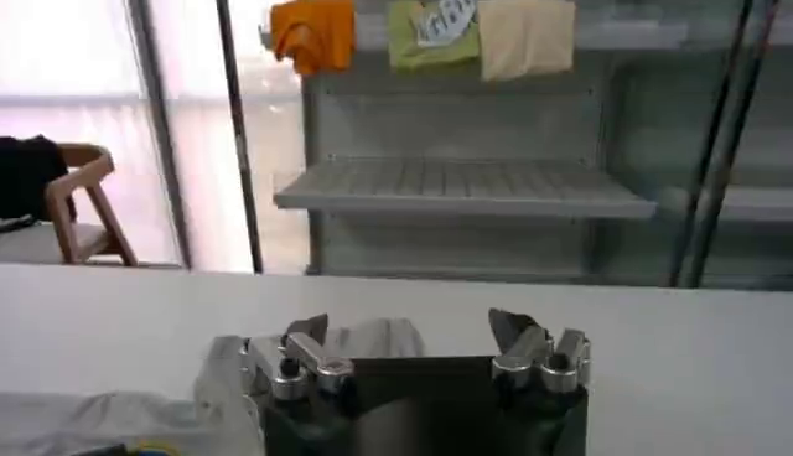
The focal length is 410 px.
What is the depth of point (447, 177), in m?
1.127
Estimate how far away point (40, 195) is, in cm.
151.2
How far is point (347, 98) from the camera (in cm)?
128.1
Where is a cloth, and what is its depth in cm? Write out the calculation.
Pixel: (527, 27)
Edge pixels: (480, 40), (573, 40)
Apparent span = 573 − 480 = 93 px
Physical span ≈ 18.9 cm
Depth = focal length × physical span / apparent span = 410 × 18.9 / 93 = 83.3 cm
